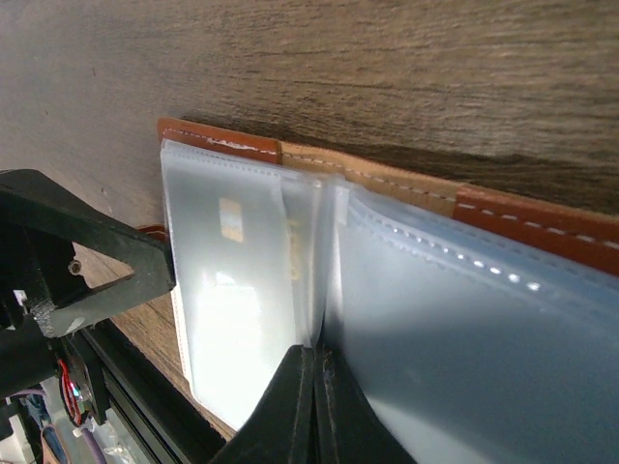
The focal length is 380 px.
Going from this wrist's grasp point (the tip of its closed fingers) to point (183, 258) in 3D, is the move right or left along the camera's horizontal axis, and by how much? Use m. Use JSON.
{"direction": "left", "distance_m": 0.041}

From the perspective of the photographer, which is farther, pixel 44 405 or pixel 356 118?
pixel 44 405

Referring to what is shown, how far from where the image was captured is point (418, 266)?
62 millimetres

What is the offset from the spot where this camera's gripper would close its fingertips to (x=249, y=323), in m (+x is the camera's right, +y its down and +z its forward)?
(-0.018, -0.009, 0.010)

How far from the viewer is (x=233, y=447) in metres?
0.05

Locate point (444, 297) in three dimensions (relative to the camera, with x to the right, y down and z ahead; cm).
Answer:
(2.2, 1.0, 6.0)

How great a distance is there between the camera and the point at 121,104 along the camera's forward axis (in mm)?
146

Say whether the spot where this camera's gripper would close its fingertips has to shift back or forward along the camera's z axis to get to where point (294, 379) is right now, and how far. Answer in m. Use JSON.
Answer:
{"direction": "back", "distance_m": 0.021}

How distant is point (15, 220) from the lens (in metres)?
0.13

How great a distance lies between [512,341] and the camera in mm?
55

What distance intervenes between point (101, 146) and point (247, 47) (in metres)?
0.12

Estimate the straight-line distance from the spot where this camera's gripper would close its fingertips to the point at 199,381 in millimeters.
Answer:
64

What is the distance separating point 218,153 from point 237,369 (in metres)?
0.07

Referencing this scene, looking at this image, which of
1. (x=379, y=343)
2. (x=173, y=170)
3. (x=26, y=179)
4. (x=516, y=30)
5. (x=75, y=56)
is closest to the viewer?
(x=516, y=30)

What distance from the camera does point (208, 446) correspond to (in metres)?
0.20

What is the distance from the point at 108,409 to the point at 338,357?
11.76 inches

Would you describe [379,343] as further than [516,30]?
Yes

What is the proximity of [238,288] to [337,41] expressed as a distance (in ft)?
0.21

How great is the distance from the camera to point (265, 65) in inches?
3.45

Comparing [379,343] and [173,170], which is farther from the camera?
[173,170]

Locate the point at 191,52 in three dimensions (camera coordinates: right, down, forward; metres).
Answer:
(-0.033, -0.051, 0.106)

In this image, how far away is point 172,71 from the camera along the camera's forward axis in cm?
11.5

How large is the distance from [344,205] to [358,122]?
0.02m

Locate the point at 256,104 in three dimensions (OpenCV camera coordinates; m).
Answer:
(-0.013, -0.032, 0.093)

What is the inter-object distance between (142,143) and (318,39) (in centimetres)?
9.3

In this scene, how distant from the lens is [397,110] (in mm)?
68

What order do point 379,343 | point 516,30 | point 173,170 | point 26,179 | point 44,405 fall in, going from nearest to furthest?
point 516,30 < point 379,343 < point 173,170 < point 26,179 < point 44,405
